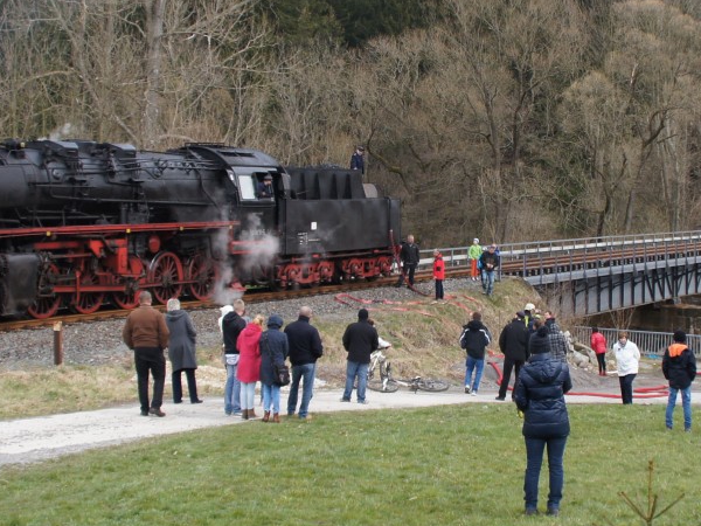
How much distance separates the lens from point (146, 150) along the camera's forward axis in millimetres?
32755

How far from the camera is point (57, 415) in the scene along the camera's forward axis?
18293 mm

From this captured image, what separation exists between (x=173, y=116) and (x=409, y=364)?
15.4m

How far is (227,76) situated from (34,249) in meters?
24.9

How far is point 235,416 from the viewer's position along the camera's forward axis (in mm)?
18185

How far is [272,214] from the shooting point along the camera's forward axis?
3135cm

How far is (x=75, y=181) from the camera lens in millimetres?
25368

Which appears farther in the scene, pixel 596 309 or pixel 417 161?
pixel 417 161

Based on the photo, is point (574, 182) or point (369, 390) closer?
point (369, 390)

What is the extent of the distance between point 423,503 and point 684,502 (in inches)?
111

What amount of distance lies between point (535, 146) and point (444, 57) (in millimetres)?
6982

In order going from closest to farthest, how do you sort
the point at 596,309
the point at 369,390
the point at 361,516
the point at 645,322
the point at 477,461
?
the point at 361,516 → the point at 477,461 → the point at 369,390 → the point at 596,309 → the point at 645,322

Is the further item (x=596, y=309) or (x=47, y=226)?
(x=596, y=309)

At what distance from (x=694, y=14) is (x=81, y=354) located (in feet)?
174

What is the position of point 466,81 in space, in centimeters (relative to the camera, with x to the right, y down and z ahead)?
(610, -955, 5583)

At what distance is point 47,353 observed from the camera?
2184 centimetres

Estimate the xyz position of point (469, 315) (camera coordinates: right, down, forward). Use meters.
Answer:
(3.62, 1.58, 32.54)

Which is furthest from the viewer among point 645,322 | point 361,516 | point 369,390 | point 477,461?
point 645,322

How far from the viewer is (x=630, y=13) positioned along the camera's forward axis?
5538cm

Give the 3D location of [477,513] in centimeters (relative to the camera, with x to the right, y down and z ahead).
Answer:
(135, 265, 1136)

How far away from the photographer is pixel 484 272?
3540 centimetres

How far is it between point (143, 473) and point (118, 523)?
1.96 metres

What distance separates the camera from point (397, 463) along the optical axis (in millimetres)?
13442
